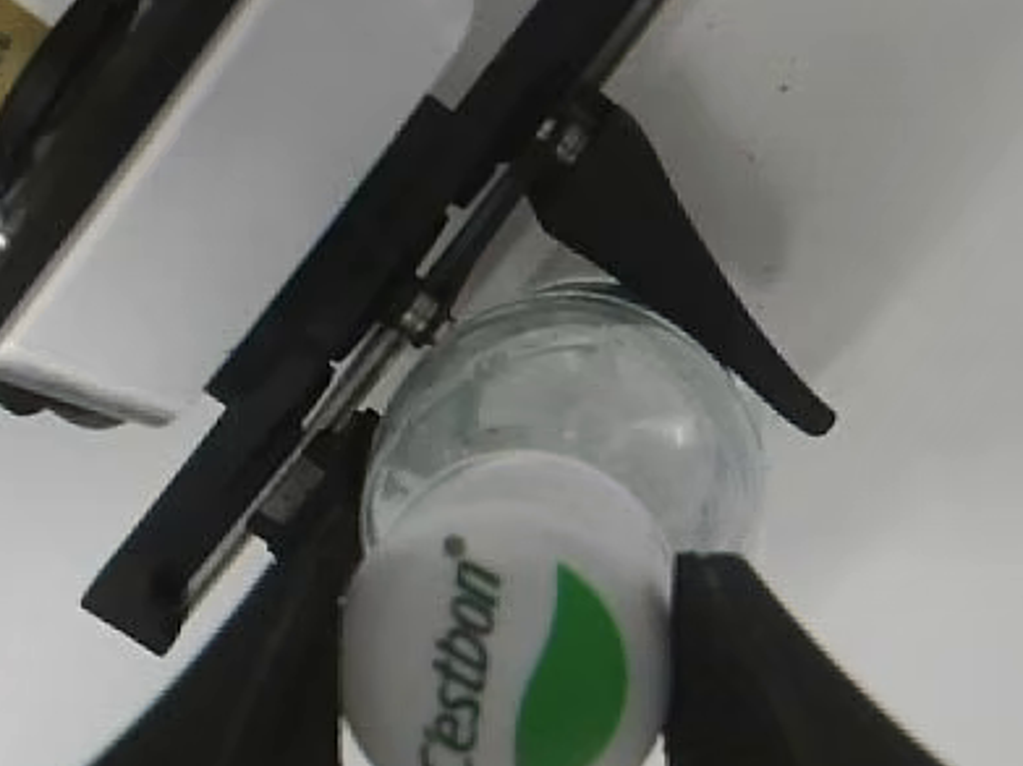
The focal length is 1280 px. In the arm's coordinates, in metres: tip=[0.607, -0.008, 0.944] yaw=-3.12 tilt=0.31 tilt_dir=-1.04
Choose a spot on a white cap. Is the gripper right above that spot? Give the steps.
White cap: pixel (508, 678)
Spot straight below the gripper: (510, 649)
Offset right in the picture ~ 0.002 m
Offset up in the picture ~ 0.005 m, ignoring height (the point only appears below the landing spot because of the viewpoint)
Picture right, in the arm's axes = (cos(yaw), sin(yaw)) = (cos(-3.12), sin(-3.12)) = (-1.000, -0.022)
Picture up, in the arm's axes = (-sin(yaw), cos(yaw)) = (0.022, -1.000)
Move = offset right * picture right + offset up * picture up = 0.002 * (-1.000, -0.022) + 0.005 * (0.022, -1.000) = (-0.002, -0.005) m
Target = tip + move = (0.607, -0.008) + (-0.002, -0.005) = (0.605, -0.013) m
Distance to move = sqrt((-0.002)**2 + (-0.005)**2) = 0.005 m
Lined up (within 0.02 m)? 0.005 < 0.02, so yes
